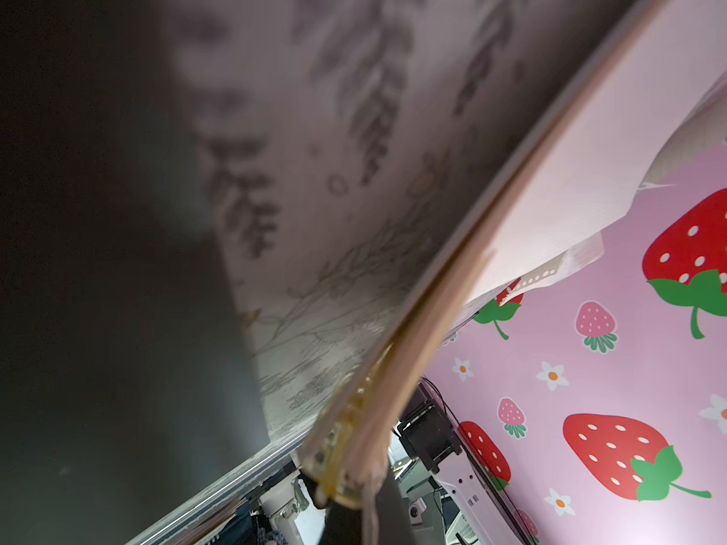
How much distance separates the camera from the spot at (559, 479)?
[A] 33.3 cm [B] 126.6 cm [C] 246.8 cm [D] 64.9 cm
[D]

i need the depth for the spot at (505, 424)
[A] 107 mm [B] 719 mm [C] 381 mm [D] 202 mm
[B]

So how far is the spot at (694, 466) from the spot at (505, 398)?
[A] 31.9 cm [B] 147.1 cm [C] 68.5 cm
[A]

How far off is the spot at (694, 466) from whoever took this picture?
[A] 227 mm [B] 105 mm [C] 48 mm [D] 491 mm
[D]

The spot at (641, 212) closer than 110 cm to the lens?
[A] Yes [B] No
[A]

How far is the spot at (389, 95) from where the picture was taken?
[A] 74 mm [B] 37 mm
[B]

